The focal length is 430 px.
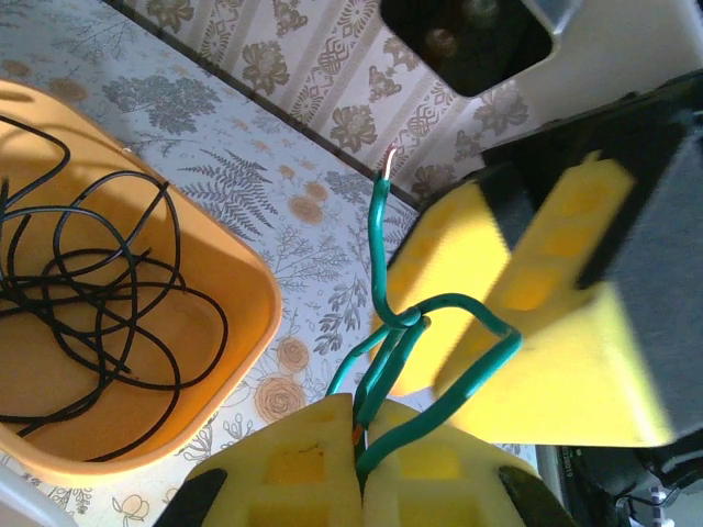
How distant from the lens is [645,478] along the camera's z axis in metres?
0.366

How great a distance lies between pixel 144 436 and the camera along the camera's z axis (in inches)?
9.30

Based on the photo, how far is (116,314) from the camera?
0.272m

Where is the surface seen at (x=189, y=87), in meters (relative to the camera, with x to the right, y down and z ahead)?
(-0.187, -0.200, 0.480)

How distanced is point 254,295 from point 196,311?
48 mm

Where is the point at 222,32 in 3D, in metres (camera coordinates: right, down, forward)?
(-0.172, -0.299, 0.548)

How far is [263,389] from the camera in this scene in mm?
301

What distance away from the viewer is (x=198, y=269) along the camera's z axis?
0.303 meters

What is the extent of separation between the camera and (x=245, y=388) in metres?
0.295

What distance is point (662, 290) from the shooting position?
0.073m

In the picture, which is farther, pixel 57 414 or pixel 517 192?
pixel 57 414

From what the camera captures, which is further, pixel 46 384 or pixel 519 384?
pixel 46 384

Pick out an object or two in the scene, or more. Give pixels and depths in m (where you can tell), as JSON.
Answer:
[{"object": "green cable", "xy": [378, 242]}, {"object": "orange bin", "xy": [247, 312], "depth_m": 0.297}]

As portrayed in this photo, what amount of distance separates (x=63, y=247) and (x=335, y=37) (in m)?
0.399

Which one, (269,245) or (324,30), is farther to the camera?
(324,30)

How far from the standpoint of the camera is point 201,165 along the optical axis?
0.410 meters

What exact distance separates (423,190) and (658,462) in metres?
0.417
